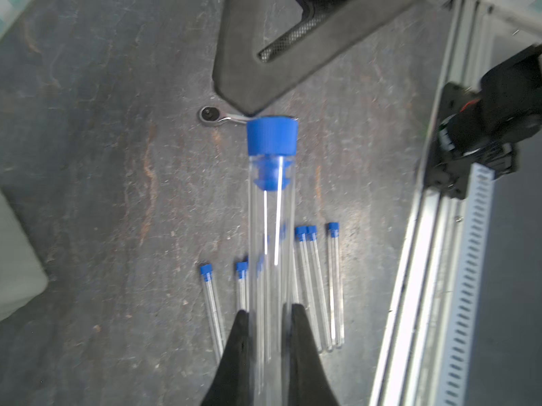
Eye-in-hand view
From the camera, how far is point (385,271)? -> It's 0.348 meters away.
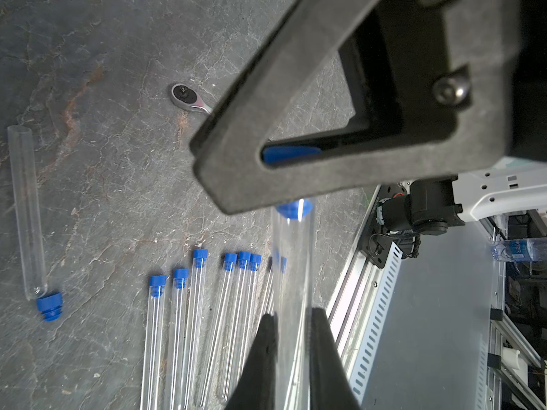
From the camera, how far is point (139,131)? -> It's 0.289 meters away.
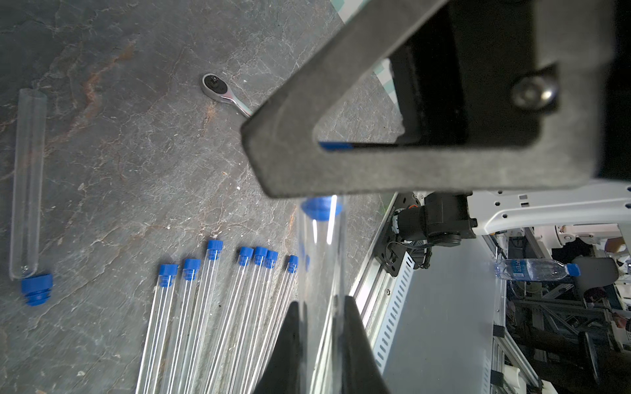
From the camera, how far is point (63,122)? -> It's 0.209 meters away.
